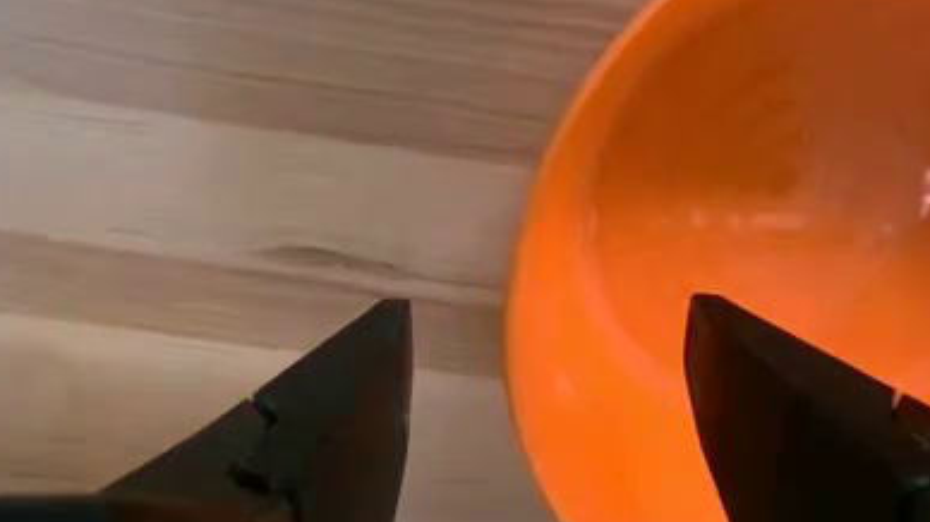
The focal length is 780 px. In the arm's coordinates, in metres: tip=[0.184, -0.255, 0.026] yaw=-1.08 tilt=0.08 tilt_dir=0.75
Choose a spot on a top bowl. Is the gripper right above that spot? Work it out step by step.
Top bowl: at (892, 144)
Spot straight below the gripper: (548, 248)
Offset right in the image ≈ 0.063 m
Offset up in the image ≈ 0.018 m
Image right, in the arm's axes = (cos(yaw), sin(yaw)) = (cos(-1.08), sin(-1.08)) = (0.471, -0.882)
Image up, in the arm's axes = (-sin(yaw), cos(yaw)) = (0.882, 0.471)
Move = offset right * image right + offset up * image up = 0.063 * (0.471, -0.882) + 0.018 * (0.882, 0.471) = (0.046, -0.047) m
Target = tip + move = (0.184, -0.255) + (0.046, -0.047) = (0.230, -0.302) m
Distance to move = sqrt(0.046^2 + (-0.047)^2) = 0.066 m
Lined up (within 0.02 m)? 0.066 >= 0.02, so no
